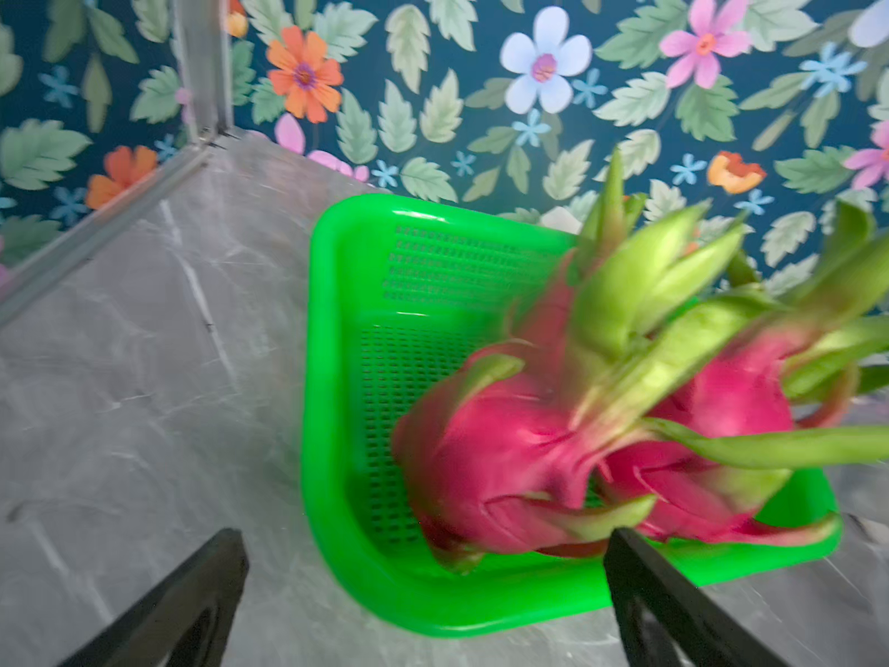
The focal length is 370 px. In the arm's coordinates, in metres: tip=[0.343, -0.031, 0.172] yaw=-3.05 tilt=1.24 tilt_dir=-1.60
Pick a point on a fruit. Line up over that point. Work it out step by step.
Fruit: at (494, 455)
Where the gripper would land: (370, 599)
Error right in the picture ≈ 0.048 m
Error up in the picture ≈ 0.053 m
Picture right, in the arm's axes = (cos(yaw), sin(yaw)) = (cos(-3.05), sin(-3.05)) = (-0.996, -0.091)
Picture up, in the arm's axes = (-sin(yaw), cos(yaw)) = (0.091, -0.996)
Move = error right × picture right + error up × picture up = 0.048 × (-0.996, -0.091) + 0.053 × (0.091, -0.996) = (-0.043, -0.057) m
New position = tip + move = (0.343, -0.031) + (-0.043, -0.057) = (0.300, -0.088) m
Distance to move = √((-0.043)² + (-0.057)²) = 0.071 m
Lined up already (within 0.02 m)? 0.071 ≥ 0.02, so no
